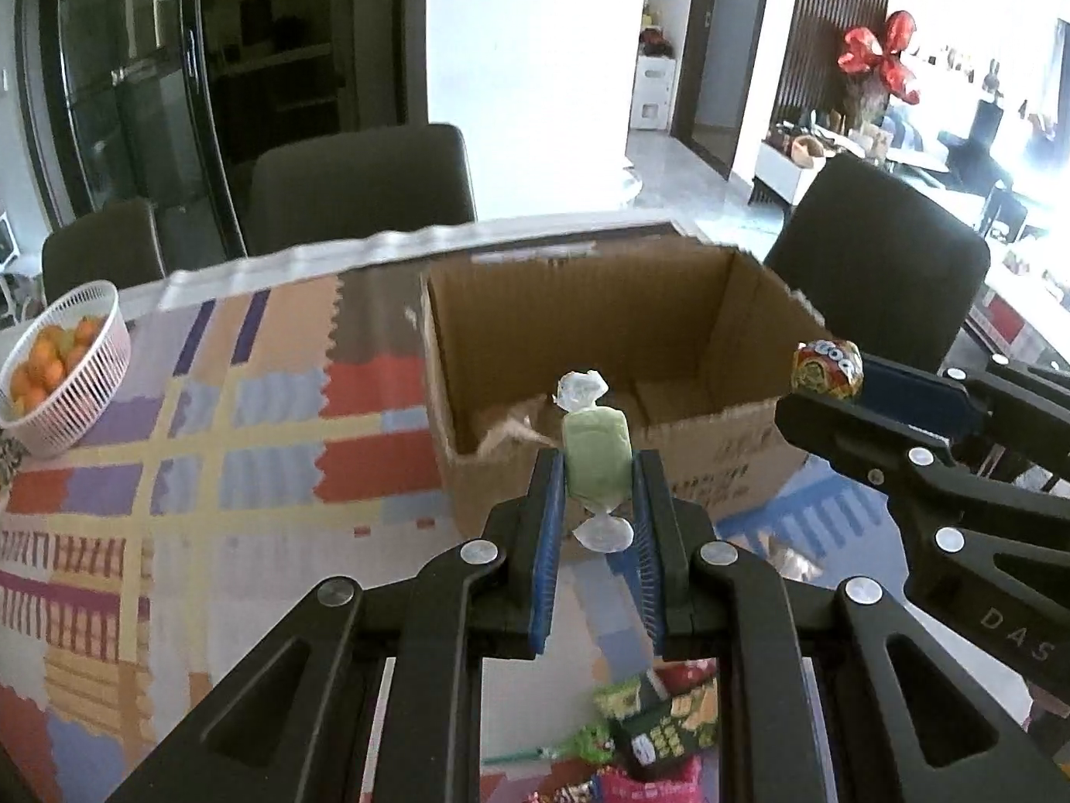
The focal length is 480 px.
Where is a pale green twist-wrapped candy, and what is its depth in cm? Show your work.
Location: (596, 433)
Edge pixels: (566, 466), (631, 457)
Size in pixels = √((631 − 566)² + (466 − 457)²) = 66 px
Real size ≈ 1.7 cm
Depth = focal length × real size / size in pixels = 480 × 1.7 / 66 = 12.4 cm
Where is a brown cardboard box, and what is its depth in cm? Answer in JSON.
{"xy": [691, 331], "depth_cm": 39.3}
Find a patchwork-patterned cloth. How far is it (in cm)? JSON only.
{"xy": [261, 458], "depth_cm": 33.0}
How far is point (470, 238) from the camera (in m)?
0.615
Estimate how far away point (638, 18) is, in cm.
114.5
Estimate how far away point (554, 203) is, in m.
1.497
